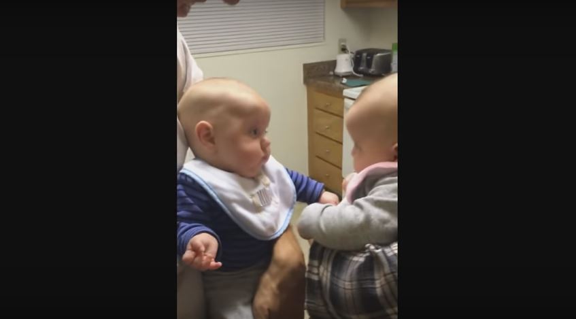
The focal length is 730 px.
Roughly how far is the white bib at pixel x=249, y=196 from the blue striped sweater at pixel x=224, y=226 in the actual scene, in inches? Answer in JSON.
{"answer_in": 2.4}
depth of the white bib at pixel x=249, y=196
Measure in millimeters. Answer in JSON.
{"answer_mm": 1146}
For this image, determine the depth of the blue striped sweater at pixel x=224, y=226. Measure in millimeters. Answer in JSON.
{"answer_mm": 1135}
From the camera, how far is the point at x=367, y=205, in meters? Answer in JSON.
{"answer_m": 1.067}
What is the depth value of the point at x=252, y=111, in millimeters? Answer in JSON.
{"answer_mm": 1069}
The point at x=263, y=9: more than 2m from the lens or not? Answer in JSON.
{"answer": false}
